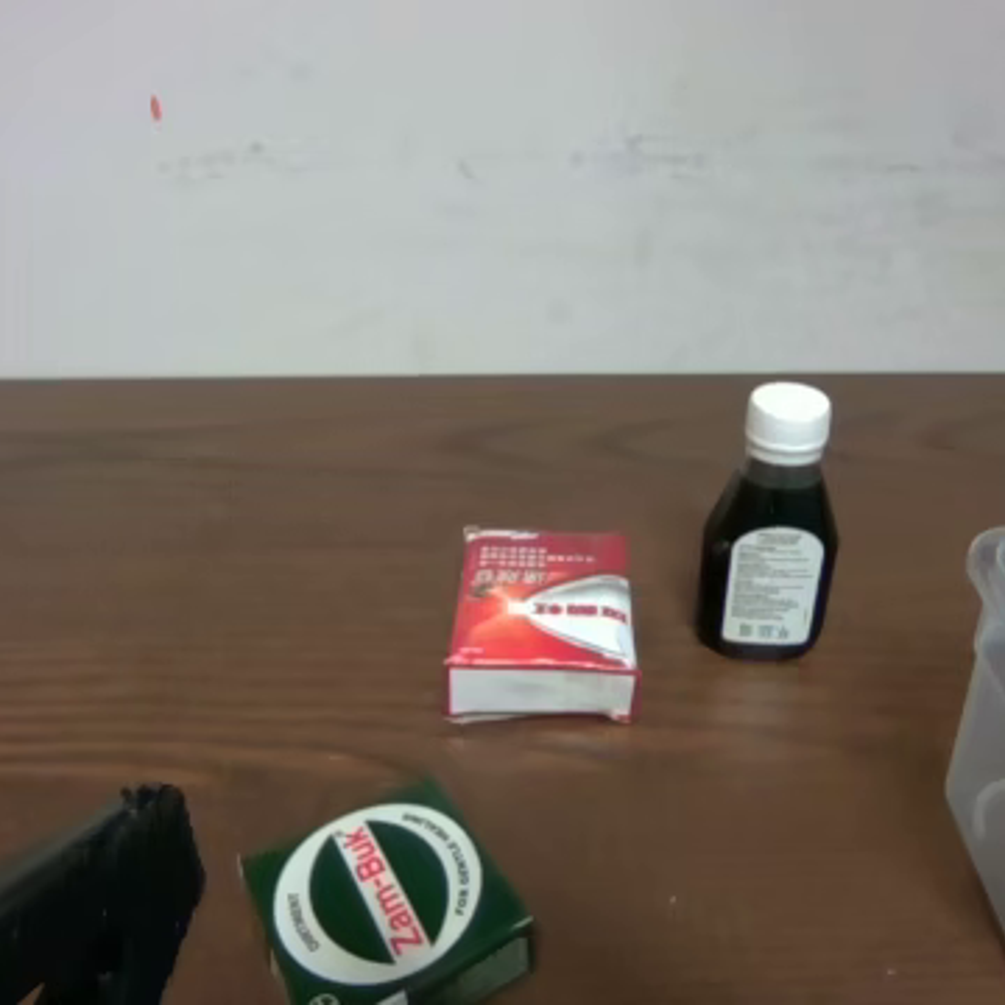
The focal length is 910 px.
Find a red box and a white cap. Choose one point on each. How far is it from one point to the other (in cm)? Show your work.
Red box: at (545, 612), depth: about 34.4 cm
White cap: at (785, 406), depth: about 32.6 cm
Difference across the image: about 11.6 cm
Depth difference = 34.4 - 32.6 = 1.8 cm
Total distance = sqrt(difference across the image^2 + depth difference^2) = sqrt(11.6^2 + 1.8^2) = 11.7 cm
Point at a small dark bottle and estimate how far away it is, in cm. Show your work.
Location: (769, 531)
Opposite edges: (710, 516), (833, 526)
Size in the image = sqrt((833 - 710)^2 + (526 - 516)^2) = 123 px
Actual size: about 4.6 cm
Depth = focal length * actual size / size in the image = 910 * 4.6 / 123 = 34.0 cm
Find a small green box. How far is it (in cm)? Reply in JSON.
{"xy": [389, 908], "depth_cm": 24.1}
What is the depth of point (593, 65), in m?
0.515
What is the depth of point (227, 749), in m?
0.321
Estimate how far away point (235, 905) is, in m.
0.269
